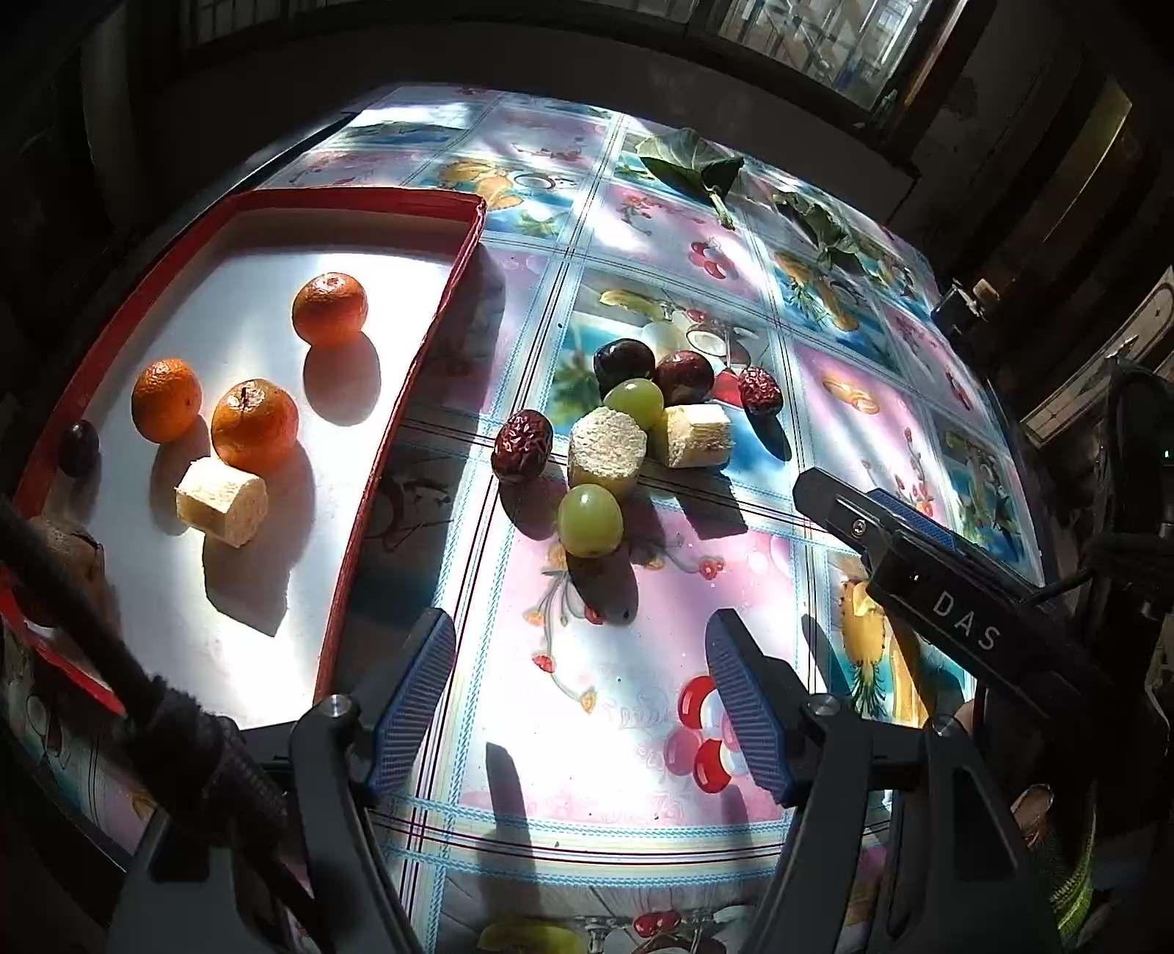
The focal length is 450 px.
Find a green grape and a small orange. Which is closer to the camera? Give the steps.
Green grape: pixel (588, 511), depth ≈ 15.1 cm
Small orange: pixel (254, 419), depth ≈ 12.4 cm
Compare the depths: 12.4 < 15.1
Closer to the camera: small orange
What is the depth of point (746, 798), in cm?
13.2
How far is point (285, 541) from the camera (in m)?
0.136
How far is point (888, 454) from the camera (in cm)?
23.6
